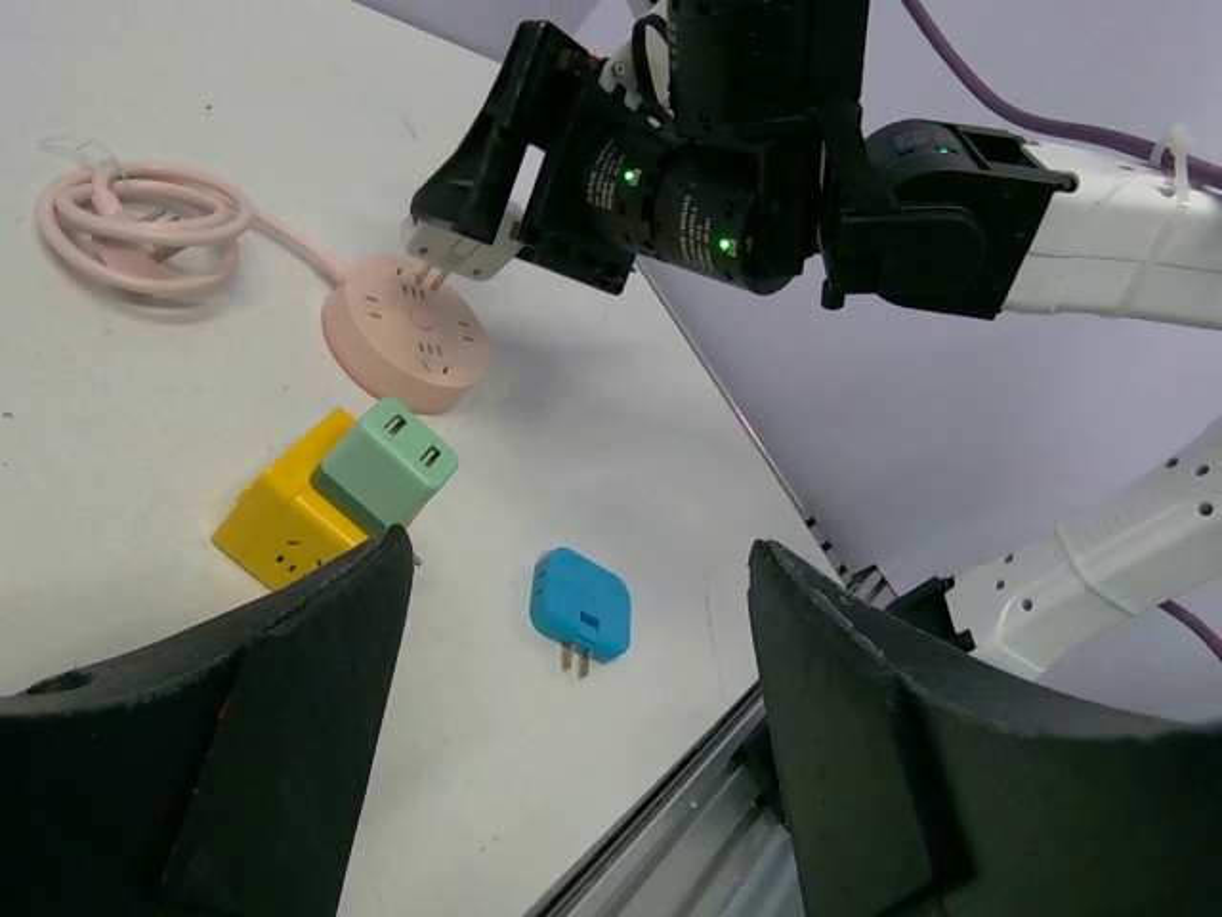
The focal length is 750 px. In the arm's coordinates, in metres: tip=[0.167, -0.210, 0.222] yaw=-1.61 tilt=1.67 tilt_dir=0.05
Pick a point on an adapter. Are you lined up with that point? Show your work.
Adapter: pixel (579, 600)
Spot straight below the gripper: (184, 840)
Offset right in the picture ≈ 0.152 m
Offset up in the picture ≈ 0.170 m
Picture right, in the arm's axes = (cos(yaw), sin(yaw)) = (cos(-1.61), sin(-1.61)) = (-0.039, -0.999)
Picture up, in the arm's axes = (-sin(yaw), cos(yaw)) = (0.999, -0.039)
Move = offset right * picture right + offset up * picture up = 0.152 * (-0.039, -0.999) + 0.170 * (0.999, -0.039) = (0.164, -0.158) m
New position = tip + move = (0.167, -0.210) + (0.164, -0.158) = (0.331, -0.368) m
Distance to move = sqrt(0.164^2 + (-0.158)^2) = 0.228 m
Lined up (within 0.02 m)? 0.228 >= 0.02, so no
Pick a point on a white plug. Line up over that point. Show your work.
White plug: pixel (447, 253)
Spot straight below the gripper: (184, 840)
Offset right in the picture ≈ -0.009 m, ignoring height (the point only appears right of the landing spot because of the viewpoint)
Offset up in the picture ≈ 0.292 m
Picture right, in the arm's axes = (cos(yaw), sin(yaw)) = (cos(-1.61), sin(-1.61)) = (-0.039, -0.999)
Picture up, in the arm's axes = (-sin(yaw), cos(yaw)) = (0.999, -0.039)
Move = offset right * picture right + offset up * picture up = -0.009 * (-0.039, -0.999) + 0.292 * (0.999, -0.039) = (0.292, -0.002) m
New position = tip + move = (0.167, -0.210) + (0.292, -0.002) = (0.459, -0.212) m
Distance to move = sqrt(0.292^2 + (-0.002)^2) = 0.292 m
Lined up to begin with (within 0.02 m)? 0.292 >= 0.02, so no
